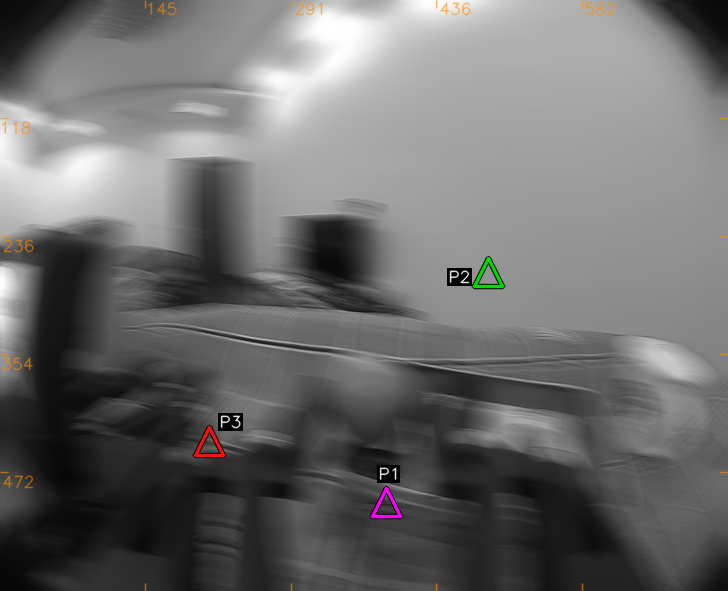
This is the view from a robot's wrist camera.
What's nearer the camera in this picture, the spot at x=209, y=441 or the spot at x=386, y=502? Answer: The spot at x=386, y=502
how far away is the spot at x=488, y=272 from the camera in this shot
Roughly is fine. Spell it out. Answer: One hundred twenty-four centimetres
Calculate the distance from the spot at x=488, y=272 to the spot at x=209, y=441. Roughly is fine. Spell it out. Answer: One hundred thirty centimetres
